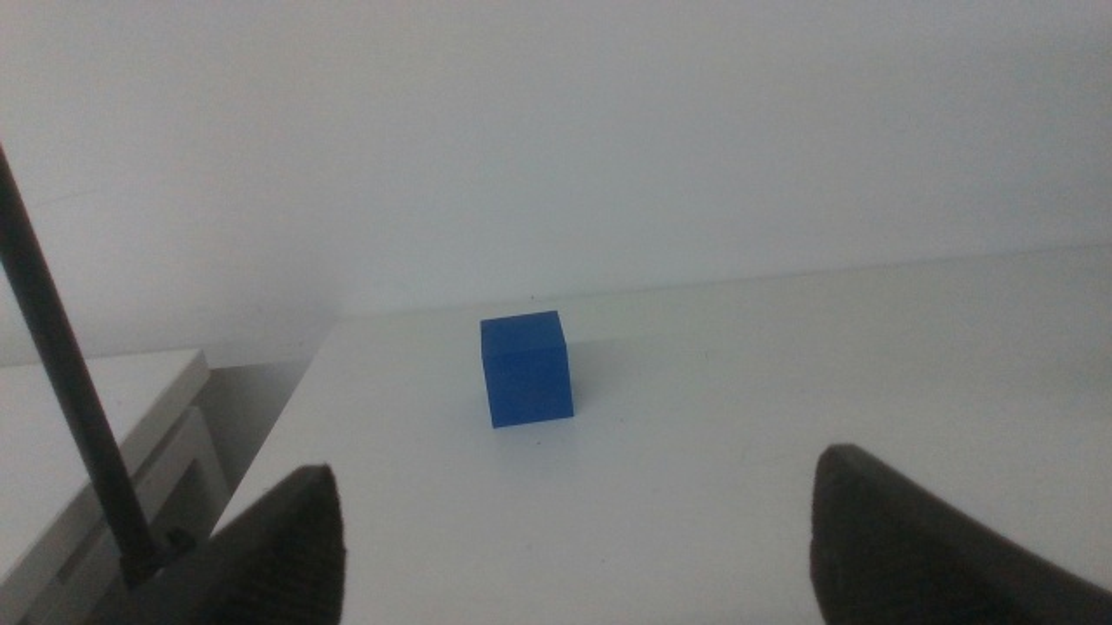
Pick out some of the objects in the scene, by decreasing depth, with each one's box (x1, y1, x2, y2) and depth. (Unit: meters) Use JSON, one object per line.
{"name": "blue cube", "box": [481, 311, 573, 429], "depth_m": 0.467}
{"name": "white drawer cabinet", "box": [0, 351, 229, 625], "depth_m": 0.439}
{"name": "black pole", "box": [0, 146, 162, 587], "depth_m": 0.398}

